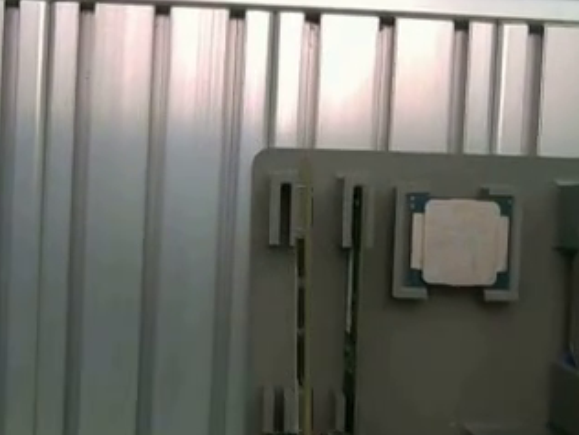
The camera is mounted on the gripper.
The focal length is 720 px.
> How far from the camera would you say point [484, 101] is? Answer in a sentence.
The estimated depth of point [484, 101] from the camera is 0.390 meters.
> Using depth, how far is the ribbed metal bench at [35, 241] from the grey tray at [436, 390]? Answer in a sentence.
The ribbed metal bench at [35, 241] and the grey tray at [436, 390] sit about 0.226 meters from each other.
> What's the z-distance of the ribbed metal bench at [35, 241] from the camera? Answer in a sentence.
Relative to the camera, the ribbed metal bench at [35, 241] sits at a depth of 0.377 meters.
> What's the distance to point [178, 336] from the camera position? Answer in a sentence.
Relative to the camera, point [178, 336] sits at a depth of 0.381 meters.
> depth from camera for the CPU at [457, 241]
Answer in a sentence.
Relative to the camera, the CPU at [457, 241] sits at a depth of 0.368 meters.
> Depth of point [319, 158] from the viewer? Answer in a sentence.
The distance from the camera to point [319, 158] comes out to 0.379 meters.
